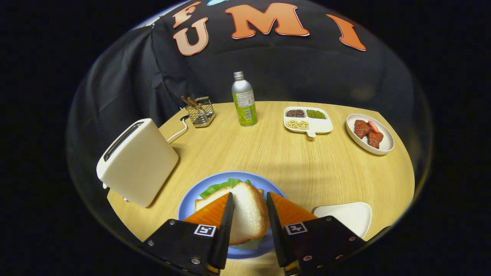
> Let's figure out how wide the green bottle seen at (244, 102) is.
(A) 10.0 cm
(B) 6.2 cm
B
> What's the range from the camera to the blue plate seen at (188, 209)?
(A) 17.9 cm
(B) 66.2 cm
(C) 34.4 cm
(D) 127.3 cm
A
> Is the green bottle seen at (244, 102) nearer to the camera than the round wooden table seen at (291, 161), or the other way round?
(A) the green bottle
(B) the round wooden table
B
